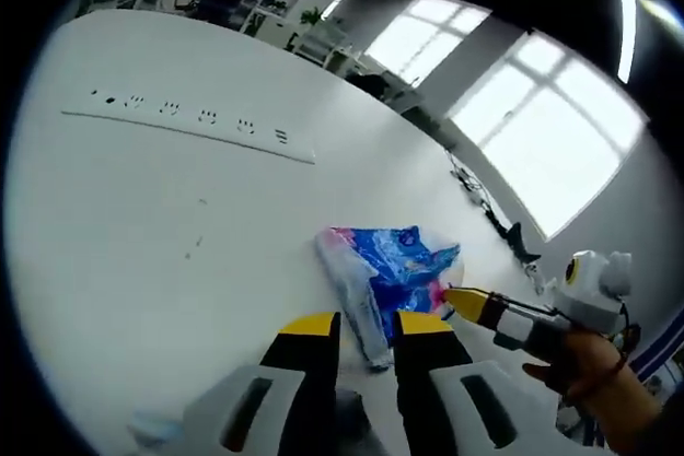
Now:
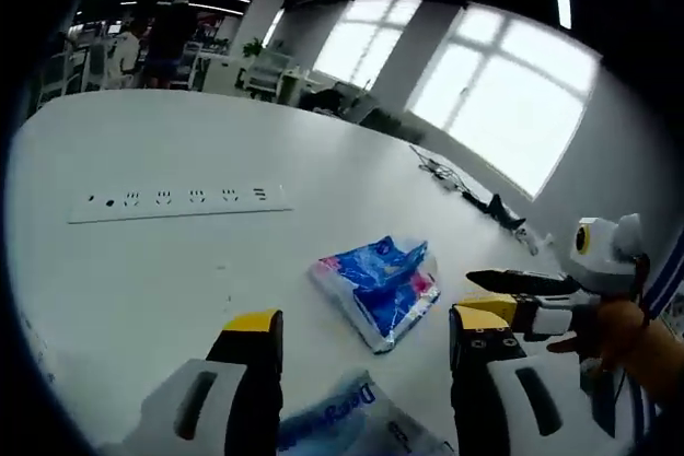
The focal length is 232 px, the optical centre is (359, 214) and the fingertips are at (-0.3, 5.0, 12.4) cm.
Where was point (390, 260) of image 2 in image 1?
[412, 255]
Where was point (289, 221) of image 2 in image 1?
[306, 176]
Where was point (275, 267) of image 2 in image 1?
[274, 221]
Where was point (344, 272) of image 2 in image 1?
[358, 253]
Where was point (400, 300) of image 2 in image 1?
[413, 306]
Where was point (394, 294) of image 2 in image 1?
[409, 297]
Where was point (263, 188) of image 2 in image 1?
[286, 132]
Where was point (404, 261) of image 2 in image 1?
[429, 261]
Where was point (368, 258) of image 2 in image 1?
[388, 244]
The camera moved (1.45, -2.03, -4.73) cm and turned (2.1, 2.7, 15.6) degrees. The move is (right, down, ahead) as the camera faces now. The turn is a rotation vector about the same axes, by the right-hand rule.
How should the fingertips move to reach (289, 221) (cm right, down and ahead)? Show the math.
Match in image 1: (306, 176)
Lens distortion: small
With the camera's turn undone = (306, 176) rotated by (-2.1, -2.7, -15.6) degrees = (288, 201)
Parallax in y = 201 − 221 = -20 px
Pixels from centre = 201 − 214 = -13 px
Depth = (focal length × move down − pixels from centre × move ahead) ÷ parallax = (232 × (-2.03) − (-13) × (-4.73)) ÷ (-20) = (-470.96 − 61.49) ÷ (-20) = -532.45 ÷ (-20) = 26.6 cm
Right of the camera ≈ -8.3 cm
Down from the camera ≈ 0.8 cm
Offset = (right, down, depth) − fingertips = (-8.3, 0.8, 26.6) − (-0.3, 5.0, 12.4) = (-8.0, -4.2, 14.2) cm
Between the fingers? no
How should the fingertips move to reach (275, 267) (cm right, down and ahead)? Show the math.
Match in image 1: (274, 221)
Lens distortion: too large to triangulate
Estimated depth ≈ 20.1 cm
Right of the camera ≈ -7.8 cm
Down from the camera ≈ 4.9 cm
Offset = (right, down, depth) − fingertips = (-7.8, 4.9, 20.1) − (-0.3, 5.0, 12.4) = (-7.5, -0.1, 7.7) cm
Between the fingers? no
